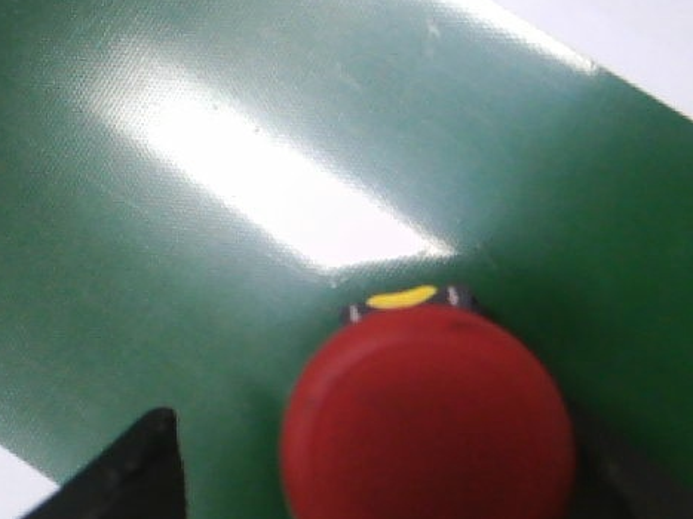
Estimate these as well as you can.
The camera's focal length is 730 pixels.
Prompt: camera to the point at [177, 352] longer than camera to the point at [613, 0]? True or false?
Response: false

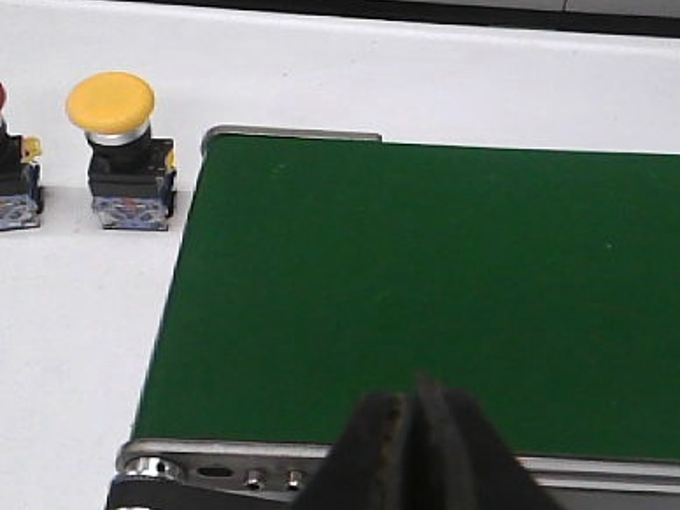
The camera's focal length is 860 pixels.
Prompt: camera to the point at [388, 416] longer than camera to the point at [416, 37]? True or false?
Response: false

